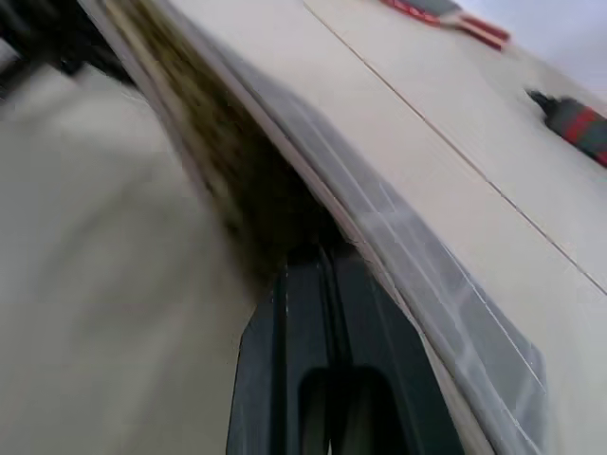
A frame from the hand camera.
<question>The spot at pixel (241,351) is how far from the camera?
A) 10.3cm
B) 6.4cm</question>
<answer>B</answer>
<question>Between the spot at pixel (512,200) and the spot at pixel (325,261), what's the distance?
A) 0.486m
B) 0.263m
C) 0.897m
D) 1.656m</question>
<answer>B</answer>
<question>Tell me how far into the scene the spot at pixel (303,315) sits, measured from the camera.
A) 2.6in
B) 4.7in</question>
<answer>A</answer>
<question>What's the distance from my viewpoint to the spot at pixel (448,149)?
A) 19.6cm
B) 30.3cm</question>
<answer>B</answer>
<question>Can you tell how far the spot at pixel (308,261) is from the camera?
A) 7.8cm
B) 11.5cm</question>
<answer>A</answer>
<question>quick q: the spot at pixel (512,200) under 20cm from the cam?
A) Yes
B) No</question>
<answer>B</answer>
